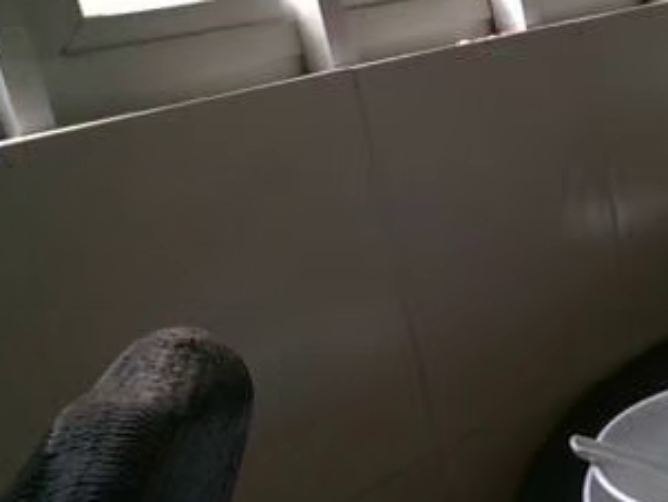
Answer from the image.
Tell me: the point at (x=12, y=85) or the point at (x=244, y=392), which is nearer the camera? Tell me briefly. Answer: Closer: the point at (x=244, y=392)
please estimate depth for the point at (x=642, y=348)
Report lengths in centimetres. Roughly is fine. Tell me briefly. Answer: Depth: 62 centimetres.
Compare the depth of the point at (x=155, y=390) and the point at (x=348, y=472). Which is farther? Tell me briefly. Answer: The point at (x=348, y=472) sits farther back.
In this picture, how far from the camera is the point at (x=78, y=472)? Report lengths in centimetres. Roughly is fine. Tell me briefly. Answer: 7 centimetres or so.
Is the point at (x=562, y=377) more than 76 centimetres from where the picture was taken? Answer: No.
